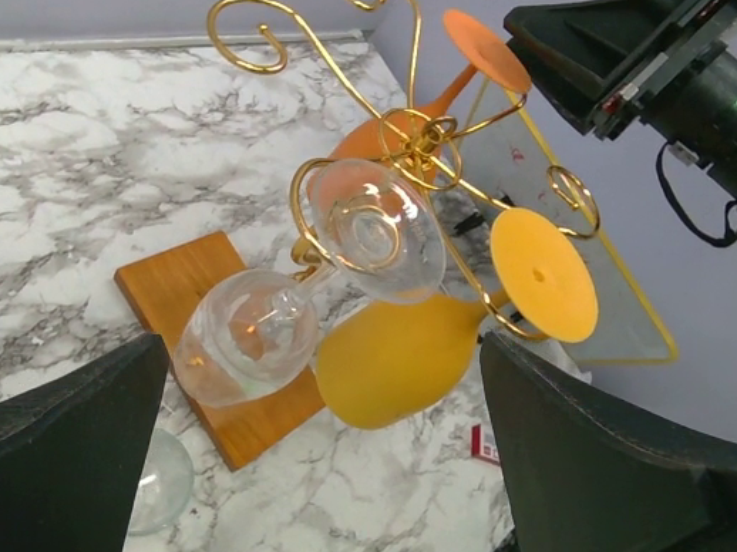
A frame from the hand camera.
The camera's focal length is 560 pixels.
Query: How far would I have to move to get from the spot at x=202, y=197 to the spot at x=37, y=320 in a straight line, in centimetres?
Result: I'd say 21.8 centimetres.
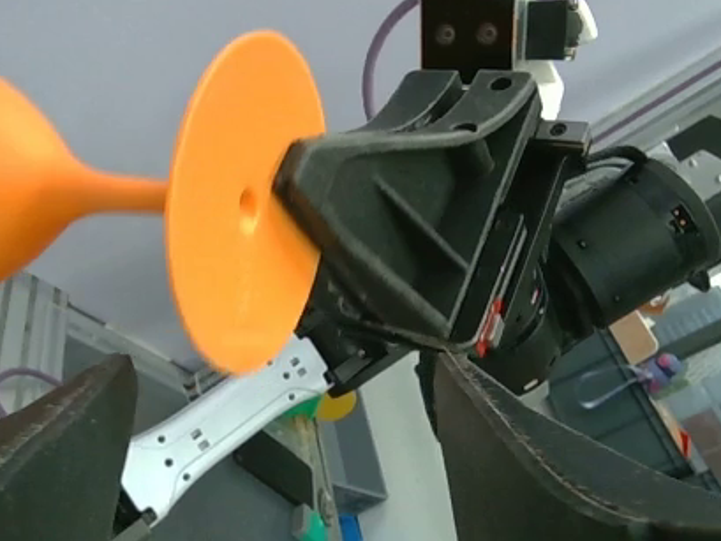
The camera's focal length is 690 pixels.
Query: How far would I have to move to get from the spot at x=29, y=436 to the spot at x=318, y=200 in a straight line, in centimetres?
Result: I'd say 9.1 centimetres.
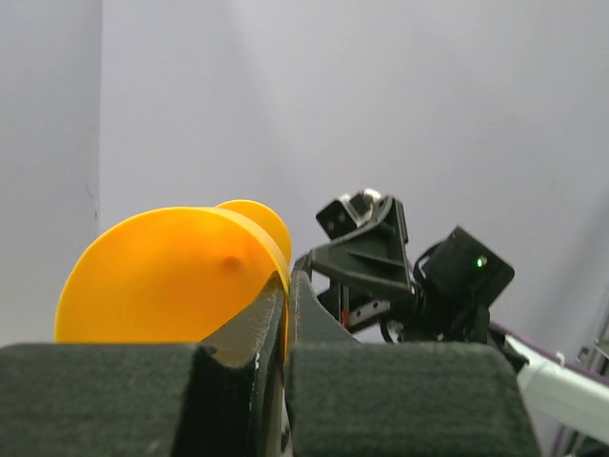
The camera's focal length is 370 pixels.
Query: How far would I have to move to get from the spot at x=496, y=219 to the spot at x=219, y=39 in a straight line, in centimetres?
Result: I'd say 59.0 centimetres.
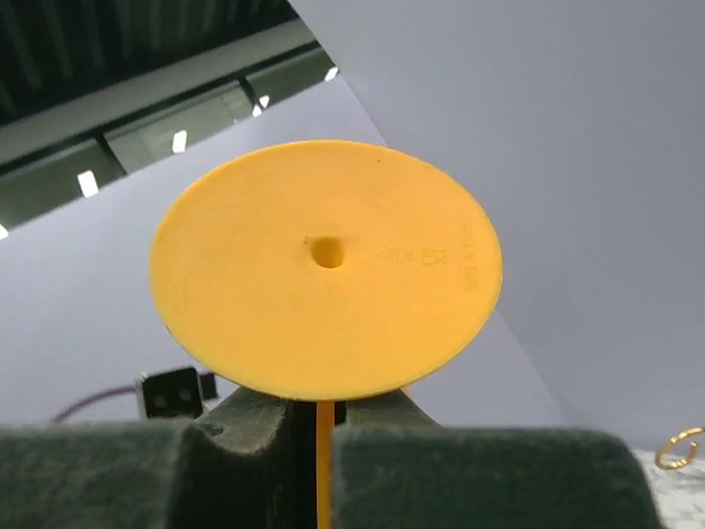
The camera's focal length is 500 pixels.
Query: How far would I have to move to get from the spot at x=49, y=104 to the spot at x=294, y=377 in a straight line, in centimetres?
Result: I'd say 302.7 centimetres.
